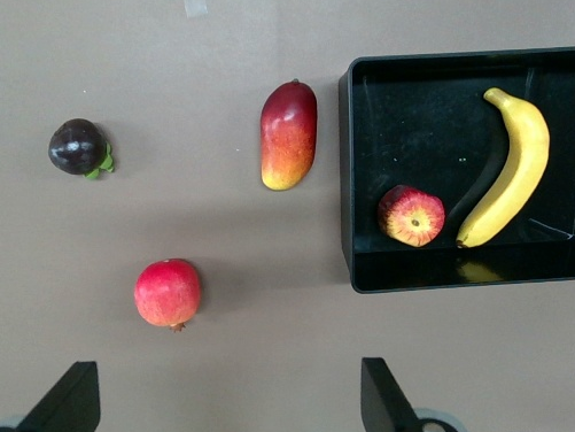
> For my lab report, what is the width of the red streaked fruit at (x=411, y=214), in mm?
74 millimetres.
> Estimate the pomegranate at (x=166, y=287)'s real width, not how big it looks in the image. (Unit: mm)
76 millimetres.
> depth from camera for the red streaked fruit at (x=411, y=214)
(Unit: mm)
491 millimetres.
